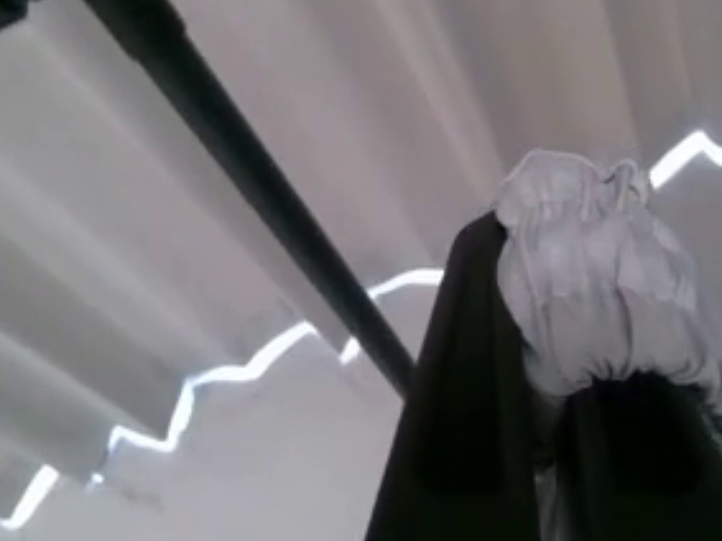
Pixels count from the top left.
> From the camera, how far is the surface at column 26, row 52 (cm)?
104.7
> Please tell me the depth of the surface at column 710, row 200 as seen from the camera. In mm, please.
1414
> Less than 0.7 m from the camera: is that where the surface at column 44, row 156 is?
nope
